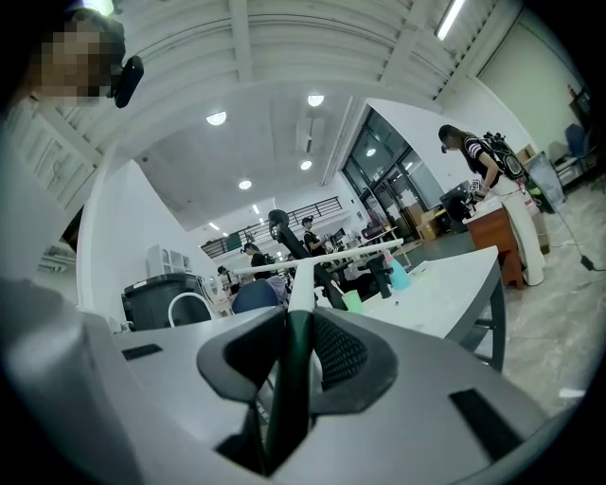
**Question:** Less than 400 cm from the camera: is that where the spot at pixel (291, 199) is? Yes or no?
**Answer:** no

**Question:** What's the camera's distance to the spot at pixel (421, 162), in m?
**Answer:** It's 2.839 m away.

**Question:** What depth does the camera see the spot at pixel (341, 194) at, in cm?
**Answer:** Somewhere near 630.3 cm.

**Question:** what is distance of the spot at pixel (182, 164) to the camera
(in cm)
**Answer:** It's about 330.8 cm away.

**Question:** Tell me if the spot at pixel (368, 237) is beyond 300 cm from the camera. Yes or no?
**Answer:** no

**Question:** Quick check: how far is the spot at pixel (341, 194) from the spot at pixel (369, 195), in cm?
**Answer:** About 143.5 cm.

